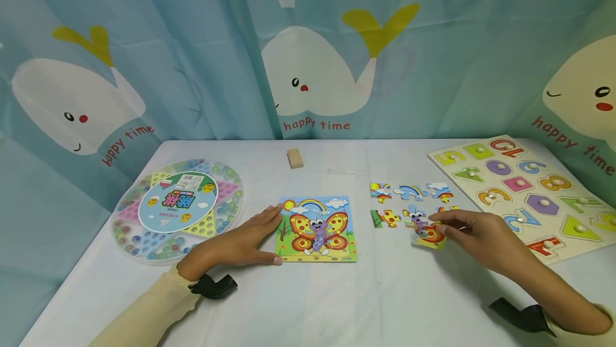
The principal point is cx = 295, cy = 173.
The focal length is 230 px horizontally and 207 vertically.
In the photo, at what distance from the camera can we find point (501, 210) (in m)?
0.441

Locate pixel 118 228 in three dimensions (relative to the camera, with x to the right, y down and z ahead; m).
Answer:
(-0.361, 0.124, 0.465)

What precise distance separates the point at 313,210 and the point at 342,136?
0.258 metres

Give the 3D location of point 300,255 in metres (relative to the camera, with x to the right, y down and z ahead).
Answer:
(0.008, 0.165, 0.413)

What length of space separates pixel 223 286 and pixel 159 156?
1.453 ft

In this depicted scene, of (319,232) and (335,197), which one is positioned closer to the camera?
(319,232)

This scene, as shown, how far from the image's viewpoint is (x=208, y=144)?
0.630m

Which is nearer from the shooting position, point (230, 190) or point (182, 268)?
point (182, 268)

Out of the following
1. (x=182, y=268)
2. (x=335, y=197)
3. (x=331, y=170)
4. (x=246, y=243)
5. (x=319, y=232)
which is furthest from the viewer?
(x=331, y=170)

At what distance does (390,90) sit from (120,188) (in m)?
0.713

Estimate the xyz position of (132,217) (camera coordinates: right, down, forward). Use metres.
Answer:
(-0.350, 0.105, 0.486)

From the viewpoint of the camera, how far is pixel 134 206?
50.0cm

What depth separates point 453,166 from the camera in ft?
1.711

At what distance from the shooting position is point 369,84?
0.469m

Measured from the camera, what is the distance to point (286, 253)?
417 mm

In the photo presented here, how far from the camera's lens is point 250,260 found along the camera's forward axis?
1.235 feet

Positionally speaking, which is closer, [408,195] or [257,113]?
[408,195]

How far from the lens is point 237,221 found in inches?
18.00

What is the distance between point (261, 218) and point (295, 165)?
18.3 centimetres

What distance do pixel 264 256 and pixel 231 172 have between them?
25.0 cm

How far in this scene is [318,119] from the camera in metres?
0.580

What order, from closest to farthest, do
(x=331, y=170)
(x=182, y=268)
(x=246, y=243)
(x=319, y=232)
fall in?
(x=182, y=268) → (x=246, y=243) → (x=319, y=232) → (x=331, y=170)

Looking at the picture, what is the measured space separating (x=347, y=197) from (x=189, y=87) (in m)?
0.451
